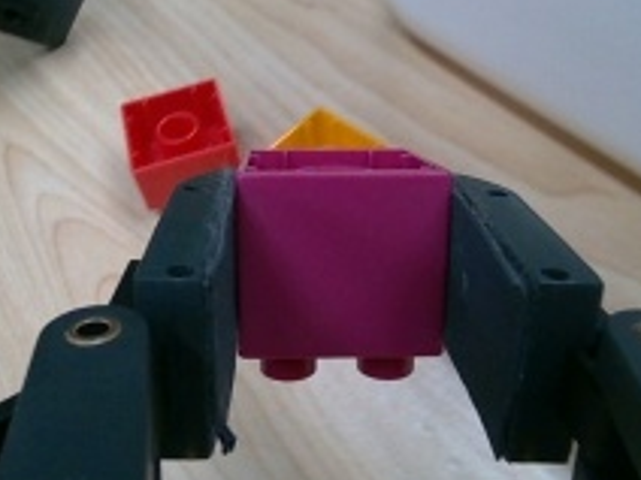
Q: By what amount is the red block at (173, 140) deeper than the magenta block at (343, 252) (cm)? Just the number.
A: 10.9
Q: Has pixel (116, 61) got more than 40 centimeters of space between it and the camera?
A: No
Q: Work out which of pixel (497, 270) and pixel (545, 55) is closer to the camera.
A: pixel (497, 270)
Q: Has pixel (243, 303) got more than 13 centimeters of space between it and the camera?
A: No
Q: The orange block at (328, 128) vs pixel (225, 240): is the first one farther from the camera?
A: Yes
